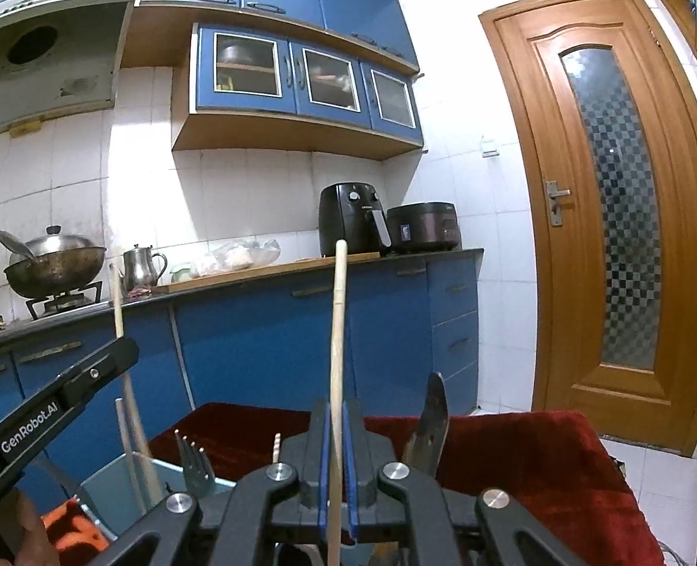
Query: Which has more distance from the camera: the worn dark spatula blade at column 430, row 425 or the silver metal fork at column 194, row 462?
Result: silver metal fork
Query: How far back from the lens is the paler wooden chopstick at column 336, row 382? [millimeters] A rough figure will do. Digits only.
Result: 117
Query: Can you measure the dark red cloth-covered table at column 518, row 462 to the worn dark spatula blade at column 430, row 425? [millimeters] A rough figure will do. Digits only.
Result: 238
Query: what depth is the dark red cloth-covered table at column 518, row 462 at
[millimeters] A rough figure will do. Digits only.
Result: 253
